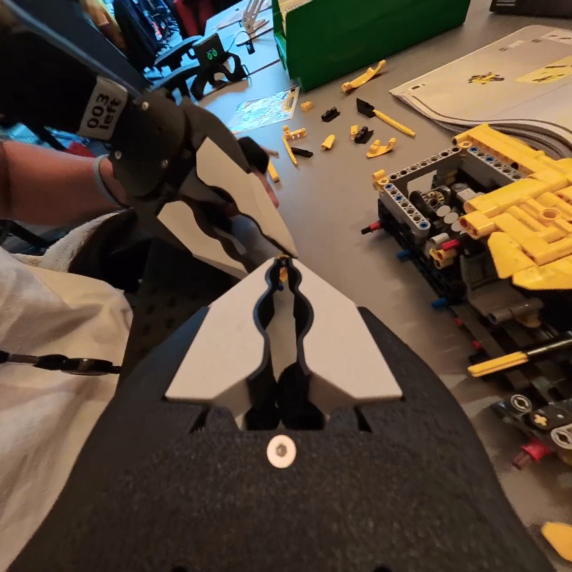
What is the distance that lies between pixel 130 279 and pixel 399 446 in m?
0.45

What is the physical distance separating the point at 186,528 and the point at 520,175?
0.760ft

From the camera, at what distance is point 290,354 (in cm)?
18.2

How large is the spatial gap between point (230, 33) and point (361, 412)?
1.31 meters

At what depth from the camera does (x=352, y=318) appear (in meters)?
0.09

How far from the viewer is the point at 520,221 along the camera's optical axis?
0.379 ft

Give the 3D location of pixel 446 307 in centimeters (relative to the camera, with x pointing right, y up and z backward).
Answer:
(11.1, -1.5, -16.6)

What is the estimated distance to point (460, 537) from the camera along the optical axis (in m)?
0.04

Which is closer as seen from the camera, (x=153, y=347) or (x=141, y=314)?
(x=153, y=347)

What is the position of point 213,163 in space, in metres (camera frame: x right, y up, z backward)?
(-0.050, 0.085, -0.166)

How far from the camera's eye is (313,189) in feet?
0.91

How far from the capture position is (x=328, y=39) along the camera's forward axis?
0.36 m

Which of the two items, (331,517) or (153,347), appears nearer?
(331,517)

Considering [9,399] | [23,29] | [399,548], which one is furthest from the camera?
[9,399]

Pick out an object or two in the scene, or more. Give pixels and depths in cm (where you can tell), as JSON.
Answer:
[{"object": "green box", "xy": [371, 37], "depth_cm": 37.1}, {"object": "yellow beam", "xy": [283, 273]}]

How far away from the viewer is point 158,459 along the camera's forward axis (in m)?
0.05

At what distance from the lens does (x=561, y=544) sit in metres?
0.10

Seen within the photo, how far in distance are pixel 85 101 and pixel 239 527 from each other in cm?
21.2
